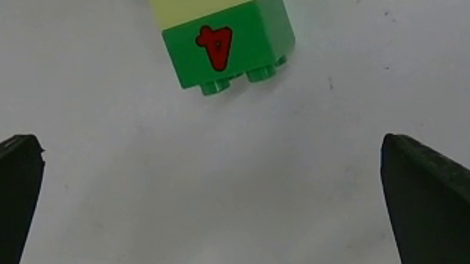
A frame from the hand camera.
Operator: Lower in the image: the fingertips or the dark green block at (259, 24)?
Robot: The fingertips.
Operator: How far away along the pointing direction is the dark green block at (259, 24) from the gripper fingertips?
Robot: 1.4 inches.
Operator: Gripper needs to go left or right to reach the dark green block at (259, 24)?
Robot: Right.
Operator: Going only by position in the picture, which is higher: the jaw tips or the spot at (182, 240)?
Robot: The jaw tips.
